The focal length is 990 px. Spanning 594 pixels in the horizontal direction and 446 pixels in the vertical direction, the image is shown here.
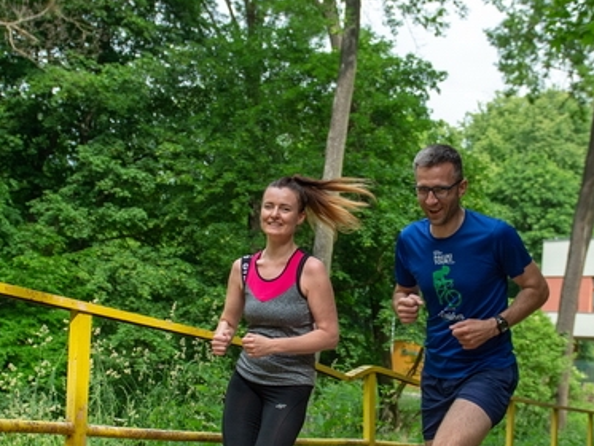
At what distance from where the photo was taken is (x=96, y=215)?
2113 centimetres

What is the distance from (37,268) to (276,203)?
16.0 metres

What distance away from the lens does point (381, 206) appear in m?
22.1

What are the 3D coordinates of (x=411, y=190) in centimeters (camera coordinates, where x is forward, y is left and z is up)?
(2276, -263, 74)

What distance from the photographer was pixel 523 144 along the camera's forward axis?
64505 millimetres

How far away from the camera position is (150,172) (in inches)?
867

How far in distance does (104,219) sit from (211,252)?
7.71ft

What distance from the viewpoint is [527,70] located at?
24316mm

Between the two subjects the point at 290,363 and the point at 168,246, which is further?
the point at 168,246

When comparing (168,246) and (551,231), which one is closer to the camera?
(168,246)

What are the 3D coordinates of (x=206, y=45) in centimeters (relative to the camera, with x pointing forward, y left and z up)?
(2367, 213, 416)

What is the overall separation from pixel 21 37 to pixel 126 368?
14099 millimetres

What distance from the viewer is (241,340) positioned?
4.77 metres

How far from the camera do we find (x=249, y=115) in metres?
22.2

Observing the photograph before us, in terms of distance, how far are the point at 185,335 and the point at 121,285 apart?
49.3 feet

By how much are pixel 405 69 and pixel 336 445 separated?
59.8 feet

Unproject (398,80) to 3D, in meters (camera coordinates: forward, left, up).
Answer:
(23.63, -2.41, 3.35)

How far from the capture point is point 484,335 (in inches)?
167

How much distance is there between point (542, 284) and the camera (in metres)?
4.34

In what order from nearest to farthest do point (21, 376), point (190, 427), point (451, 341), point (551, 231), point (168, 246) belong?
point (451, 341), point (190, 427), point (21, 376), point (168, 246), point (551, 231)

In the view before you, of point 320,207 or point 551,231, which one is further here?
point 551,231

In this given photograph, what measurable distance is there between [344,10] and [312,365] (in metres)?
15.2

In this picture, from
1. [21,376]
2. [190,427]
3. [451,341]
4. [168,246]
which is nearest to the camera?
[451,341]
